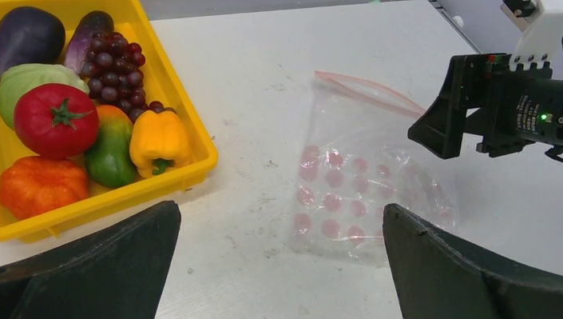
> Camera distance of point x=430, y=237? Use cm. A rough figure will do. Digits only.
10
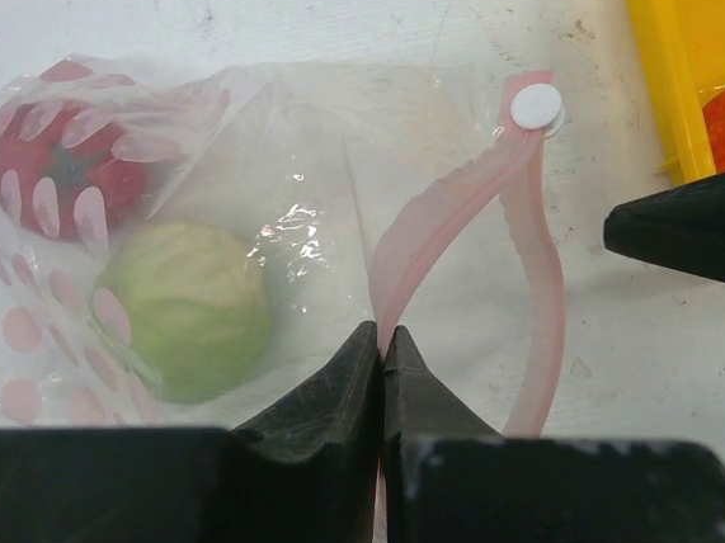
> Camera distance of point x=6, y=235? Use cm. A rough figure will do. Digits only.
32
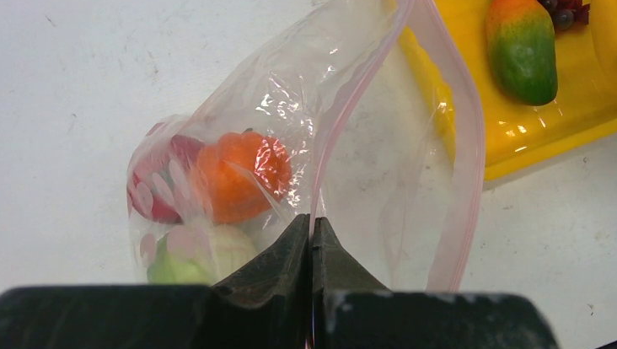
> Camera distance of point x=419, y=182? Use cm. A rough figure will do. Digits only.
37
